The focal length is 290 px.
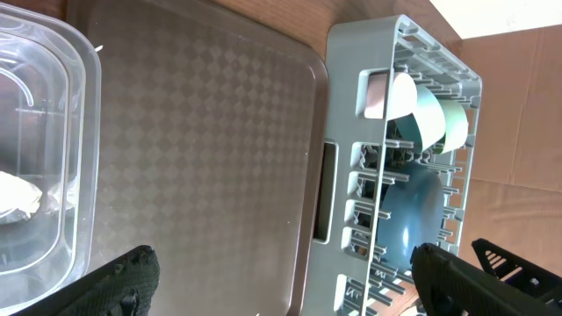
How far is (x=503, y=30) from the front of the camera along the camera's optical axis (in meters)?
0.758

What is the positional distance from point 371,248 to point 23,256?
35.1 cm

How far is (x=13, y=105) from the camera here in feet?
0.617

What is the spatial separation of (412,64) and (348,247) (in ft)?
1.165

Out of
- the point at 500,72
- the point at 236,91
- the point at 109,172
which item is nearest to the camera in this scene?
the point at 109,172

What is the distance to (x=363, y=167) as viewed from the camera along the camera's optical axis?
38.5 cm

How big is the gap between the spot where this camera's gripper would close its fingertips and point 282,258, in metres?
0.325

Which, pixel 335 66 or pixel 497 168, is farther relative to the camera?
pixel 497 168

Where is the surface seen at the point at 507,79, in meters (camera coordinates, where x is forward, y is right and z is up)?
(0.757, 0.605, 0.213)

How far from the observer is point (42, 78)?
0.196 m

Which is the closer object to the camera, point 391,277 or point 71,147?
point 71,147

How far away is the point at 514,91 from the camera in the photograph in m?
0.747

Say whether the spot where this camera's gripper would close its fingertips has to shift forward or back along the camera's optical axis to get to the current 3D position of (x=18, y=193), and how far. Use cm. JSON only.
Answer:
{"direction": "forward", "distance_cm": 8.7}

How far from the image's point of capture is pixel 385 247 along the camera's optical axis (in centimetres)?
42.5

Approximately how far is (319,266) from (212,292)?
169 millimetres

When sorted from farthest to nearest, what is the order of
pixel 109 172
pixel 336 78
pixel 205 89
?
pixel 336 78 > pixel 205 89 > pixel 109 172

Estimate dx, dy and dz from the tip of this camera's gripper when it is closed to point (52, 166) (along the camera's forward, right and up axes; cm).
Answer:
(10.8, -16.5, 2.8)

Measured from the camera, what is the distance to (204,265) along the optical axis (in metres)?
0.314

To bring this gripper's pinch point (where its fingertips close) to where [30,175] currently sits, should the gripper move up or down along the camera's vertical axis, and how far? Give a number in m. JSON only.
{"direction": "up", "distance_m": 0.022}

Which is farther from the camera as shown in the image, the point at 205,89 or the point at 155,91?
the point at 205,89

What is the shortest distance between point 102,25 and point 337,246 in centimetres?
36.9

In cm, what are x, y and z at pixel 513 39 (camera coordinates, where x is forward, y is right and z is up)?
(75.0, 61.3, 31.6)

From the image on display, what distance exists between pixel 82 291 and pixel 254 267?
321 millimetres

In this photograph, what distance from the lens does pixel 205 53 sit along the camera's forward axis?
284mm

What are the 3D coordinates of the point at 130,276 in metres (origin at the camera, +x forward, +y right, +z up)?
(0.081, -0.044, -0.034)

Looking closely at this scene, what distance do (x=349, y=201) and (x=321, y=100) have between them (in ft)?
0.483

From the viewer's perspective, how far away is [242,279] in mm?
356
